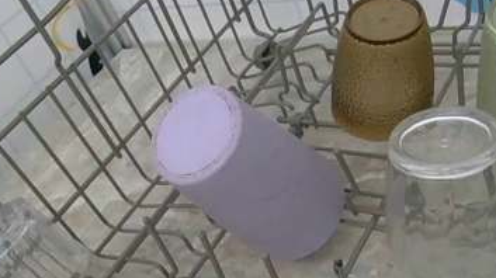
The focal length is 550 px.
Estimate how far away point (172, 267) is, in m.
0.43
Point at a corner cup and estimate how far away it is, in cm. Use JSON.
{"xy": [14, 259], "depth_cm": 35.0}
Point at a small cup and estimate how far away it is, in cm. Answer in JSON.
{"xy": [450, 209], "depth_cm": 28.0}
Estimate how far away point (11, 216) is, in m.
0.37
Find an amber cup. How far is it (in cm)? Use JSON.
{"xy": [384, 63], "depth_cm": 34.6}
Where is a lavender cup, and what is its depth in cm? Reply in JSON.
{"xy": [252, 181], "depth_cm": 30.9}
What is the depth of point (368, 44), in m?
0.34
